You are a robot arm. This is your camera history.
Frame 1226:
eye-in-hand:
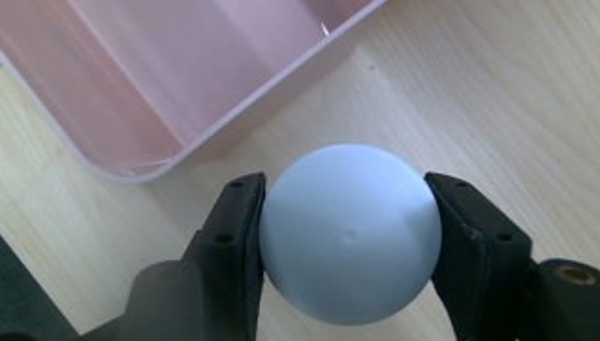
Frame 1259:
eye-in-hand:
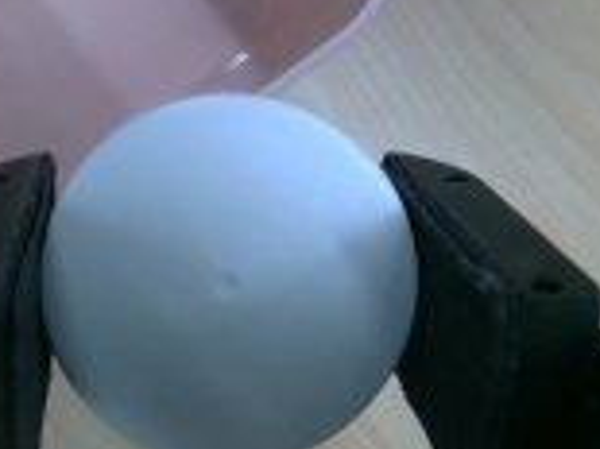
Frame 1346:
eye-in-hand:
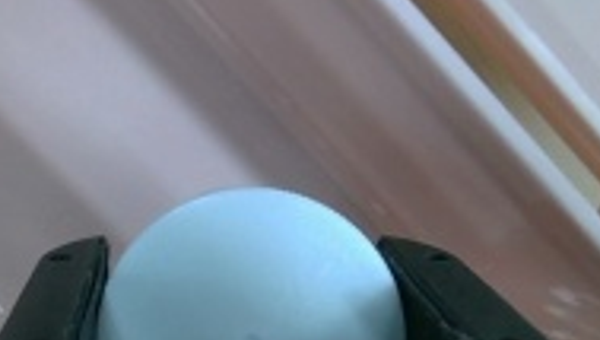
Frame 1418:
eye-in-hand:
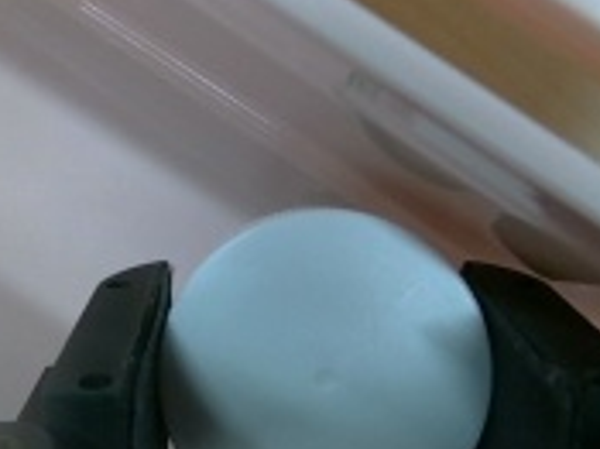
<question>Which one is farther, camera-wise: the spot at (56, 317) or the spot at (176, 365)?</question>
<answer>The spot at (56, 317) is further away.</answer>
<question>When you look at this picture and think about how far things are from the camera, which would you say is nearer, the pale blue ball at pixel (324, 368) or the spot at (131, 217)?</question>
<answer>The pale blue ball at pixel (324, 368) sits closer.</answer>
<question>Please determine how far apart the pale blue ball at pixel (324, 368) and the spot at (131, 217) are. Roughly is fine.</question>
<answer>Roughly 10 cm in a straight line.</answer>
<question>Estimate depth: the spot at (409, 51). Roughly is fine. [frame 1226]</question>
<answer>Its depth is about 28 cm.</answer>
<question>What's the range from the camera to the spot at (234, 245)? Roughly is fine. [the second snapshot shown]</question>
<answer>It's 9 cm away.</answer>
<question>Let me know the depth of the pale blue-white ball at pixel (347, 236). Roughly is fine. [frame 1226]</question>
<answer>Close to 8 cm.</answer>
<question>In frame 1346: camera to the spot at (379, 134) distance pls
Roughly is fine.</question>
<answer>The spot at (379, 134) sits about 22 cm away.</answer>
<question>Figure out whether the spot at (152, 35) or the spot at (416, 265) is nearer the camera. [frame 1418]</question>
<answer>The spot at (416, 265), by the look of it.</answer>
